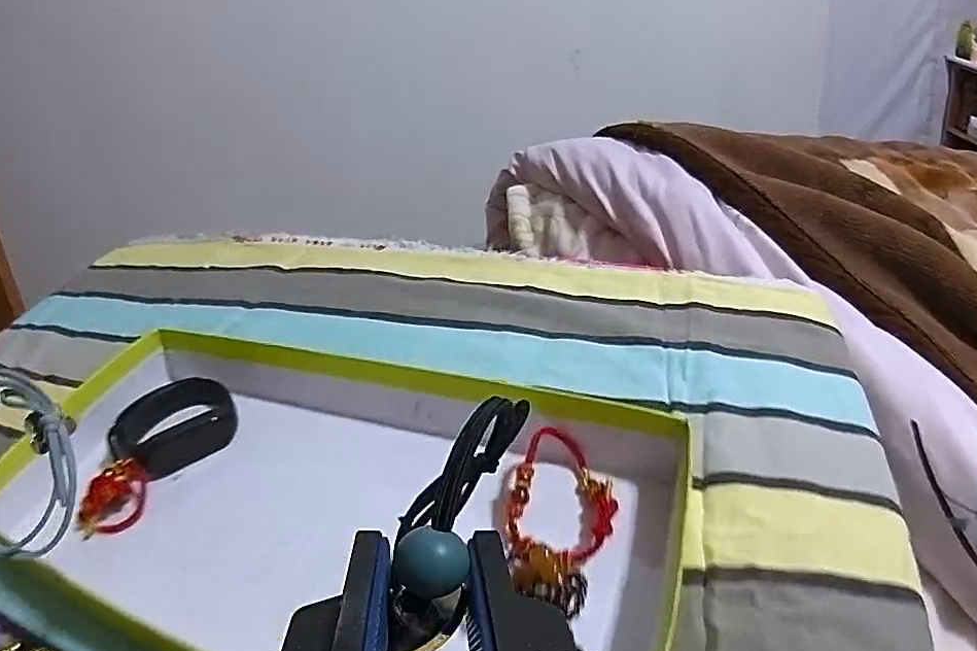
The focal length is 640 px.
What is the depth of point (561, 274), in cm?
40.6
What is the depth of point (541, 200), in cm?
67.1
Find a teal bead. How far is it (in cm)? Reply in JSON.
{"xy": [427, 563], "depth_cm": 10.4}
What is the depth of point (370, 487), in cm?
26.2
